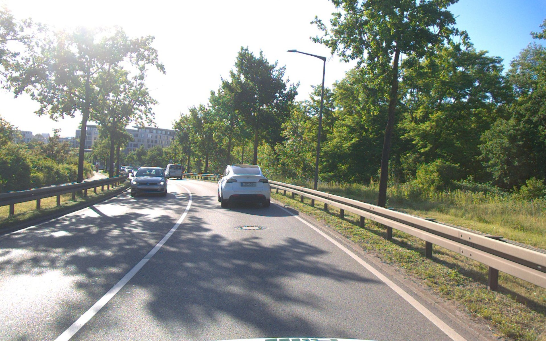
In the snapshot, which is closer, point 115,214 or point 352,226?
point 352,226

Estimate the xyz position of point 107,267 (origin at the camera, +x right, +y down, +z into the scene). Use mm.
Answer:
(-2615, 1458, 7051)

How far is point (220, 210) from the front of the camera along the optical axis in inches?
652

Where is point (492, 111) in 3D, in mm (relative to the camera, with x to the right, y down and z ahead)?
(19321, -4789, 41274)

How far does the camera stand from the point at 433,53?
41.0 feet

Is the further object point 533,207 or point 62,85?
point 62,85

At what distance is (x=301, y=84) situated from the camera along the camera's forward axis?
35243mm

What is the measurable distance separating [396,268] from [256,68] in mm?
29603

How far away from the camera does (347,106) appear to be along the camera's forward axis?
4569 centimetres

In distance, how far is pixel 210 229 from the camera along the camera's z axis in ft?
37.7

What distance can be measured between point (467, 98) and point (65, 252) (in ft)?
106

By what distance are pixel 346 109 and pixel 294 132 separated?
5.77m

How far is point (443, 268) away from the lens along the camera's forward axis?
6.83 meters

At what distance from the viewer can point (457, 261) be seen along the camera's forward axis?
23.6 feet

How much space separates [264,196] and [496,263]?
12054 mm

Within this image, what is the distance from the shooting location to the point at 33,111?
21.0 m

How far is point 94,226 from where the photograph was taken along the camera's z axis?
11767mm

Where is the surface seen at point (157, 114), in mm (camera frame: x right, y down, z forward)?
(-9064, -3851, 34604)

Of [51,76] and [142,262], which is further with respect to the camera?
[51,76]

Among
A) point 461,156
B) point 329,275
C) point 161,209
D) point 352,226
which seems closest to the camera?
point 329,275

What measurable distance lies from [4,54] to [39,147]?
173 feet

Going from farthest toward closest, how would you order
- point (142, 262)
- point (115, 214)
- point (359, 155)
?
1. point (359, 155)
2. point (115, 214)
3. point (142, 262)

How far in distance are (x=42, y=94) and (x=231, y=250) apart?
17255 mm
